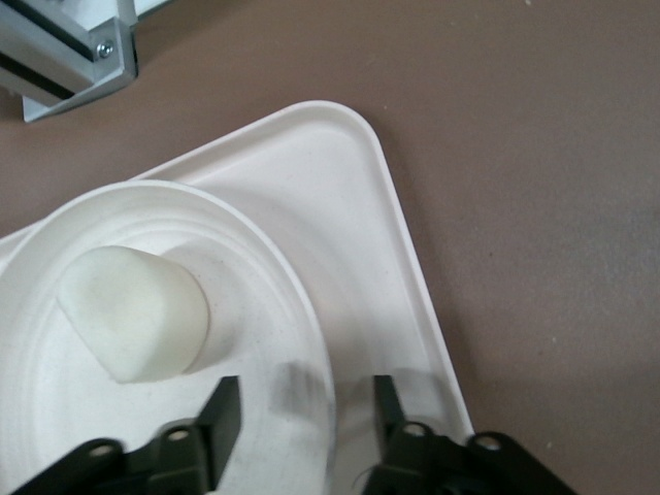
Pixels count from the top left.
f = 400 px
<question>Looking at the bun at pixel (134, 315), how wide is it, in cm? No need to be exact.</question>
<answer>Approx. 5 centimetres</answer>
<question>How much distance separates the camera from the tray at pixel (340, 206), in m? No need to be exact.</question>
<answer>Approx. 0.18 metres</answer>
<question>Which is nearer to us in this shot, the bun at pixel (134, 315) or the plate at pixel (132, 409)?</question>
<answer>The bun</answer>
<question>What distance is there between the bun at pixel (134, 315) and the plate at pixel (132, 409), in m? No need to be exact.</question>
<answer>Approx. 0.07 metres</answer>
